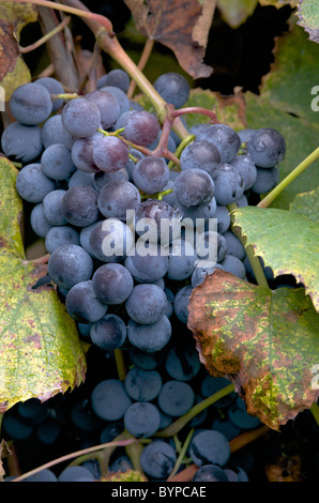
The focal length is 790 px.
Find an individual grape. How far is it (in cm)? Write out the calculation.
Position in the image: (70, 265)
Edges: (48, 273), (91, 258)
Apparent size = √((91 − 48)² + (273 − 258)²) = 46 px
Real size ≈ 1.5 cm
Distance from the camera = focal length × real size ÷ apparent size = 790 × 1.5 ÷ 46 = 25.8 cm
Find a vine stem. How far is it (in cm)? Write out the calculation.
Position in the image: (76, 455)
Edges: (12, 479), (135, 438)
Apparent size = √((135 − 12)² + (479 − 438)²) = 130 px
Real size ≈ 4.9 cm
Distance from the camera = focal length × real size ÷ apparent size = 790 × 4.9 ÷ 130 = 29.8 cm
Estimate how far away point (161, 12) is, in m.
0.322
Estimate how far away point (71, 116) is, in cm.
25.3
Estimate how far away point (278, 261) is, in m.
0.236
